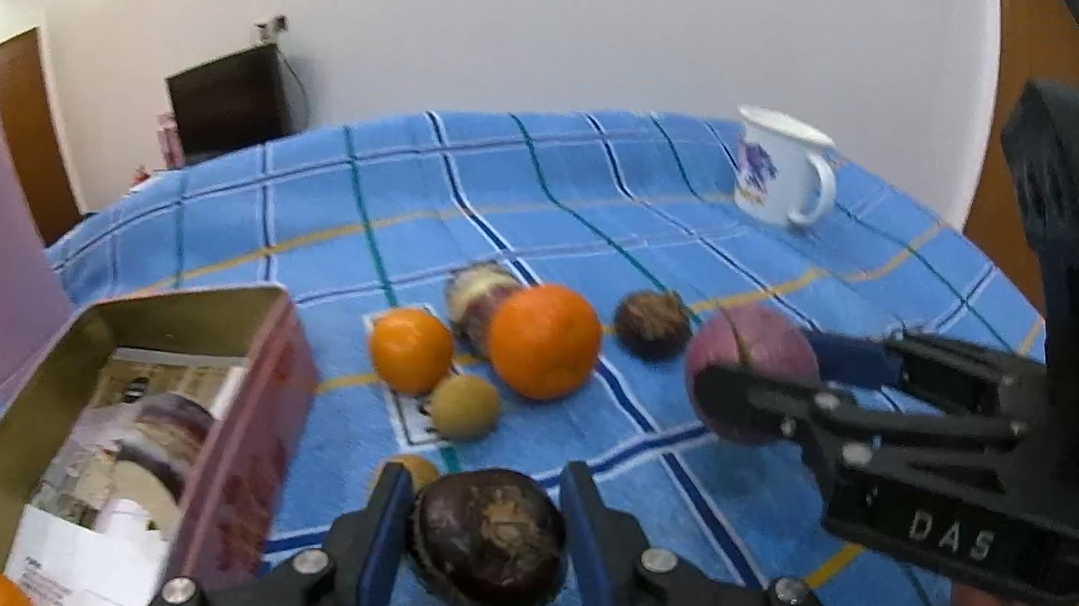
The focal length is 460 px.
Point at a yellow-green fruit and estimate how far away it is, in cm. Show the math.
Location: (466, 407)
Opposite edges: (430, 416), (500, 398)
Span in pixels = √((500 − 430)² + (416 − 398)²) = 72 px
Physical span ≈ 2.8 cm
Depth = focal length × physical span / span in pixels = 460 × 2.8 / 72 = 17.9 cm
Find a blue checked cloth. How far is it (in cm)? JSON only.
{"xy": [574, 210], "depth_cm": 34.4}
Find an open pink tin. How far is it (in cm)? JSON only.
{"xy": [261, 440], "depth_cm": 14.8}
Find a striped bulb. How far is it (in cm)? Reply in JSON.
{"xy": [477, 291], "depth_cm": 20.4}
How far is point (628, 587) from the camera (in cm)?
7.2
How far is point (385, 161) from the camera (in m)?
0.35
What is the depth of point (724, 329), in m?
0.14
